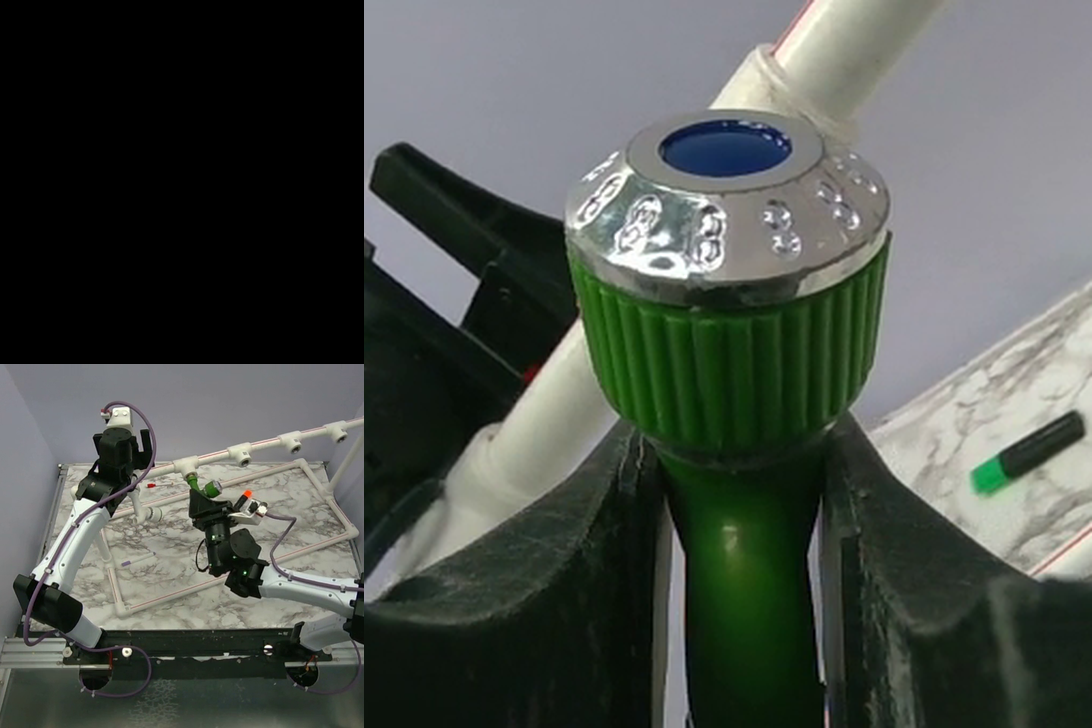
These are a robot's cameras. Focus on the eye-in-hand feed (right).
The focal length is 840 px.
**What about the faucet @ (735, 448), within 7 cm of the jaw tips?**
Yes.

